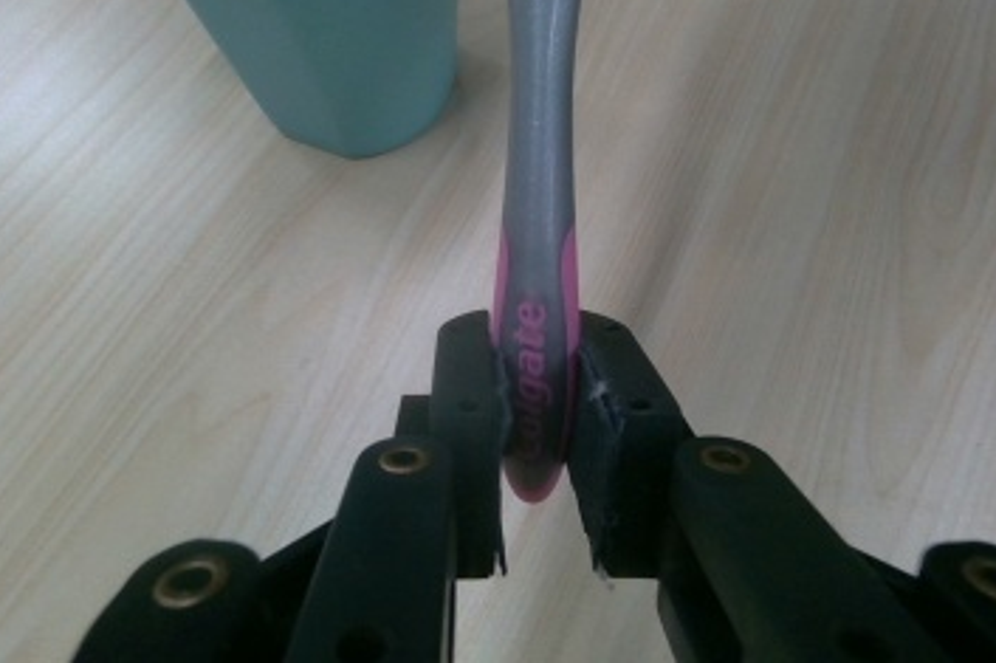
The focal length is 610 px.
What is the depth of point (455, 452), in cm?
7.7
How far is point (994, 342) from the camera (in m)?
0.18
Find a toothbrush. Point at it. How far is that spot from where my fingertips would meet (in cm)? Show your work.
Where the fingertips would meet: pixel (524, 359), depth ≈ 11.2 cm
Toothbrush: pixel (537, 308), depth ≈ 9.0 cm
Forward = object depth − fingertip depth = 9.0 − 11.2 = -2.2 cm
Right of the fingertips ≈ 0.0 cm
Down from the fingertips ≈ -0.9 cm
Total distance = √(forward² + right² + down²) = √((-2.2)² + 0.0² + (-0.9)²) = 2.4 cm
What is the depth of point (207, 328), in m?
0.19
